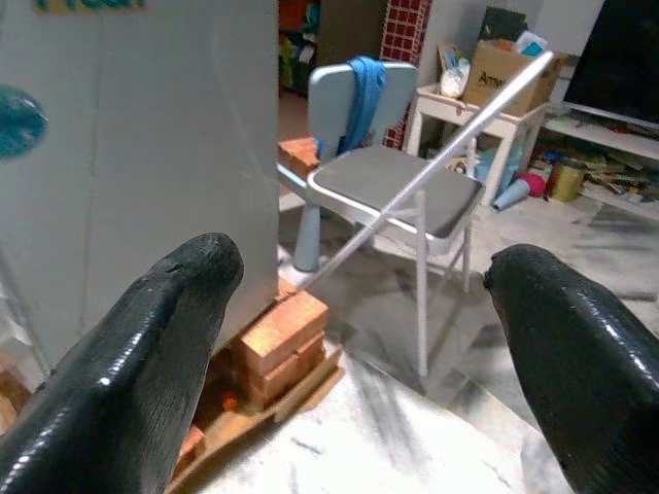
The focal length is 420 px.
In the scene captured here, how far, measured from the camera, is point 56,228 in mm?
466

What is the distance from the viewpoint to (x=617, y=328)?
0.07 meters

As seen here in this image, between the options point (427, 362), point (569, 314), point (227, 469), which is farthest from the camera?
point (427, 362)

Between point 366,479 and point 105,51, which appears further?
point 366,479

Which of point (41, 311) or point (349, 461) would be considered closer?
point (41, 311)

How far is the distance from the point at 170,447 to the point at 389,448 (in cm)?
93.0

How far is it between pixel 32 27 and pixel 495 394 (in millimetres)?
1103

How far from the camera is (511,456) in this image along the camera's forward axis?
2.968 feet

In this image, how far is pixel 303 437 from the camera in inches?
35.30

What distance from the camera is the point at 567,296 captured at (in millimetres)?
73

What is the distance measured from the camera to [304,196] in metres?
1.27

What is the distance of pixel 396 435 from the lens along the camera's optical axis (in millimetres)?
920

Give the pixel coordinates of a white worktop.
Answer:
[444,100]

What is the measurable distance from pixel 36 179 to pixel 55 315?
0.17 meters

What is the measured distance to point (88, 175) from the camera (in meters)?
0.47

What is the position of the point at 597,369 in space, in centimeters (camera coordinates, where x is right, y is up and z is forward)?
(4.2, -2.0, 6.5)

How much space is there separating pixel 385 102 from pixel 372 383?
0.76 meters

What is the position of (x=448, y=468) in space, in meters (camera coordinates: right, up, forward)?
(0.248, -0.473, 0.871)
